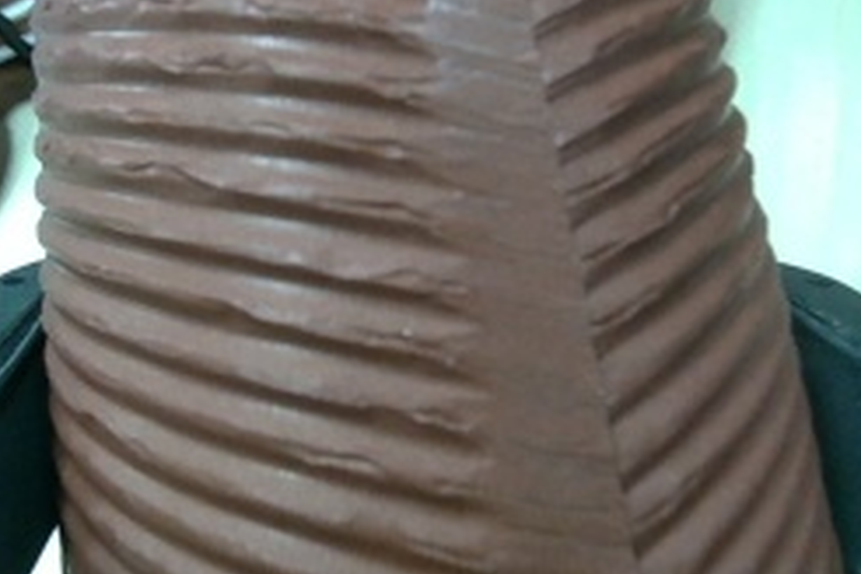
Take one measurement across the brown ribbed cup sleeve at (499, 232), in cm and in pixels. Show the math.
Actual span ≈ 6.3 cm
Endpoints: (50, 258), (759, 218)
Span in the image = sqrt((759 - 50)^2 + (258 - 218)^2) = 710 px
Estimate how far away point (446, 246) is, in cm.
5.3
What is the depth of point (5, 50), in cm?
29.3
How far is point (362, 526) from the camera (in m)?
0.052
